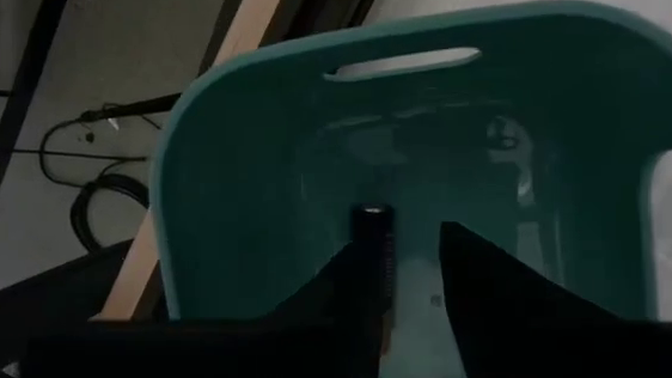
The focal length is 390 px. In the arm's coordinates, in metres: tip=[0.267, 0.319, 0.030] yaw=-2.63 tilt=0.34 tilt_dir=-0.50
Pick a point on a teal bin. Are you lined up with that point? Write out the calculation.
Teal bin: at (506, 140)
Going straight down, the gripper lands at: (415, 228)
Offset right in the picture ≈ 0.027 m
Offset up in the picture ≈ 0.028 m
Picture right, in the arm's axes = (cos(yaw), sin(yaw)) = (cos(-2.63), sin(-2.63)) = (-0.872, -0.490)
Picture up, in the arm's axes = (-sin(yaw), cos(yaw)) = (0.490, -0.872)
Move = offset right · picture right + offset up · picture up = 0.027 · (-0.872, -0.490) + 0.028 · (0.490, -0.872) = (-0.010, -0.038) m
Goal = tip + move = (0.267, 0.319) + (-0.010, -0.038) = (0.257, 0.281) m
Distance to move = √((-0.010)² + (-0.038)²) = 0.039 m
Lined up (within 0.02 m)? 0.039 ≥ 0.02, so no
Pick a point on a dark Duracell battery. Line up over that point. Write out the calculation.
Dark Duracell battery: at (370, 215)
Going straight down, the gripper lands at: (415, 228)
Offset right in the picture ≈ -0.013 m
Offset up in the picture ≈ 0.005 m
Picture right, in the arm's axes = (cos(yaw), sin(yaw)) = (cos(-2.63), sin(-2.63)) = (-0.872, -0.490)
Picture up, in the arm's axes = (-sin(yaw), cos(yaw)) = (0.490, -0.872)
Move = offset right · picture right + offset up · picture up = -0.013 · (-0.872, -0.490) + 0.005 · (0.490, -0.872) = (0.014, 0.002) m
Goal = tip + move = (0.267, 0.319) + (0.014, 0.002) = (0.281, 0.321) m
Distance to move = √(0.014² + 0.002²) = 0.014 m
Lined up already (within 0.02 m)? 0.014 < 0.02, so yes
